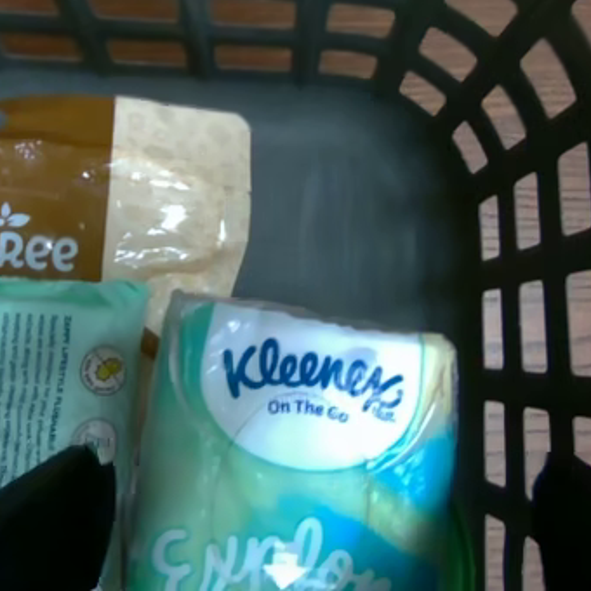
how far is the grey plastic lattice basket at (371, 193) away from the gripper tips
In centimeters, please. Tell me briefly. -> That's about 13.5 centimeters.
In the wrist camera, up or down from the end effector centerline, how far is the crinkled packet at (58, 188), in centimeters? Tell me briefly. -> Roughly 2.3 centimeters up.
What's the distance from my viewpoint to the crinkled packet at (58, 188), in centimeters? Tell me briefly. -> Looks like 16.8 centimeters.
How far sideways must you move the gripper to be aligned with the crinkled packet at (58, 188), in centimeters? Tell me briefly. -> For the crinkled packet at (58, 188): 7.4 centimeters left.
